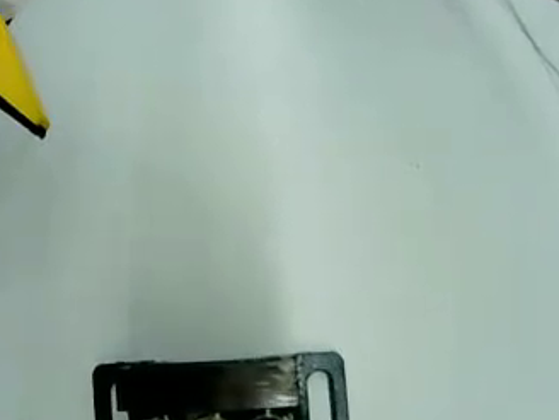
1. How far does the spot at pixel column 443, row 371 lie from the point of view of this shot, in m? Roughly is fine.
around 0.18 m
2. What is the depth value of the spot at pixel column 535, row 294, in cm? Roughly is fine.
around 21 cm
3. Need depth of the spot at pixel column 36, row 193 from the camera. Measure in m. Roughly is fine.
around 0.21 m
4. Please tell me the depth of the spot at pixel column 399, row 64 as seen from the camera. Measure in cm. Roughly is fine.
around 28 cm
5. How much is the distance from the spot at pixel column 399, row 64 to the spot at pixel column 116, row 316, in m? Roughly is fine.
around 0.29 m
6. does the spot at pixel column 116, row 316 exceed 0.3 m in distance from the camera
no
